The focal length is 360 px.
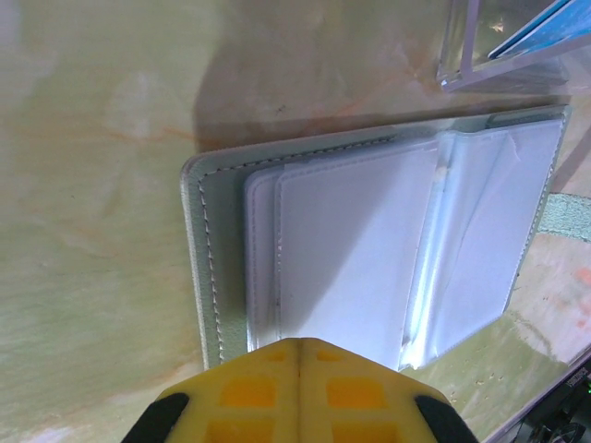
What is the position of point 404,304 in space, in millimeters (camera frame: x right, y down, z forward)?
(37, 29, 125)

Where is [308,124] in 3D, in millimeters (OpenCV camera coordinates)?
(3, -23, 86)

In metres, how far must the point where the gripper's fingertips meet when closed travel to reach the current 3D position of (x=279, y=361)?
0.018

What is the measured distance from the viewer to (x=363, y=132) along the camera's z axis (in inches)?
3.68

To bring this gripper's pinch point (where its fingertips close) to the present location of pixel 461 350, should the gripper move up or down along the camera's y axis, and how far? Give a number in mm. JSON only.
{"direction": "down", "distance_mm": 38}

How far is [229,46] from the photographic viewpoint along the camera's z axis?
6.9 cm

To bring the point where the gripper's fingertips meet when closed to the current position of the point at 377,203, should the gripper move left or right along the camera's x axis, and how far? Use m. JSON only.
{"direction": "right", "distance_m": 0.021}

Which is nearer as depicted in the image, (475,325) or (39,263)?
(39,263)

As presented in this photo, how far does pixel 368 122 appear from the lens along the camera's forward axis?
9.6 centimetres

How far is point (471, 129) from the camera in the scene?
0.116 m

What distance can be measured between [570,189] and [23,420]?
0.785 feet

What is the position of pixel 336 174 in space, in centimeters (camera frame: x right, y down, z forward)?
(1.0, -1.1, 8.5)

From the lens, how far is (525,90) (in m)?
0.131

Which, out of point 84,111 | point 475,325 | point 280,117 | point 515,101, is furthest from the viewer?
point 475,325

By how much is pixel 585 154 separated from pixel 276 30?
0.617ft

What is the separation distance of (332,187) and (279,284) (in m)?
0.026

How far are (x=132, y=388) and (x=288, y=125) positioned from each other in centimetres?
7.2

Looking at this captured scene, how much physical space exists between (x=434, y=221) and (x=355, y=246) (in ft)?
0.122

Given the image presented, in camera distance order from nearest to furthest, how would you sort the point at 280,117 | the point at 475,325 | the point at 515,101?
the point at 280,117 < the point at 515,101 < the point at 475,325

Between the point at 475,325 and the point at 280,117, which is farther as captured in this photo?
the point at 475,325

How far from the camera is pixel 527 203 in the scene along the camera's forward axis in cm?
14.8

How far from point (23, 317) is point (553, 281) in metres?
0.275

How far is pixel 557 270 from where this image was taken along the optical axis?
0.229m

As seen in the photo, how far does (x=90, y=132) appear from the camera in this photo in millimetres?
62

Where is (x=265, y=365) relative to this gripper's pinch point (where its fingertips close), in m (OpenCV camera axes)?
(-0.007, 0.000, -0.020)

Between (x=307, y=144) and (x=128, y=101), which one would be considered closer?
(x=128, y=101)

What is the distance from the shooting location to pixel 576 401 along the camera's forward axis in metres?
0.375
